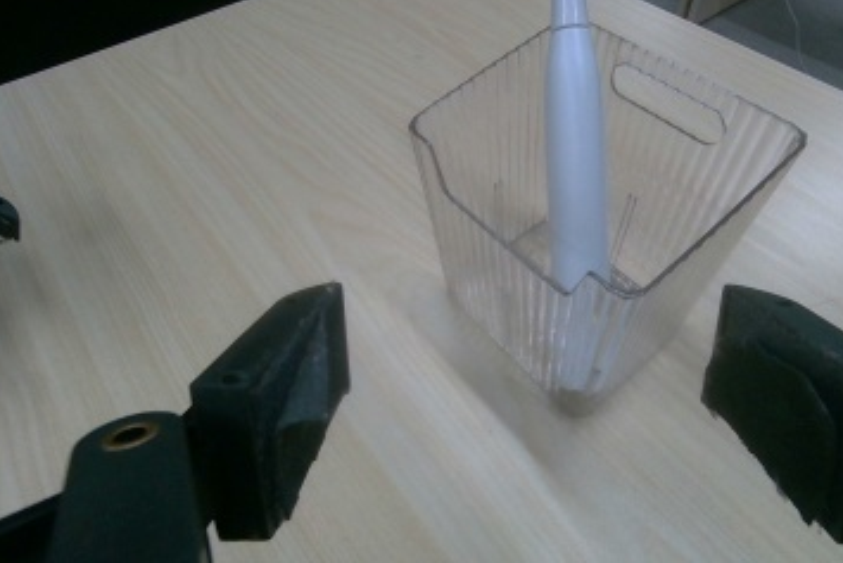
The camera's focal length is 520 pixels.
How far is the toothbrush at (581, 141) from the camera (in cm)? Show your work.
True size ≈ 2.2 cm
Edge pixels: (547, 143), (602, 140)
Size in pixels = sqrt((602 - 547)^2 + (143 - 140)^2) = 55 px
Distance from the camera = focal length * true size / size in pixels = 520 * 2.2 / 55 = 20.8 cm
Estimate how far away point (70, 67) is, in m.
0.414
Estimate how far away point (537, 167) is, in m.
0.266
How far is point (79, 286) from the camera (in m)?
0.282
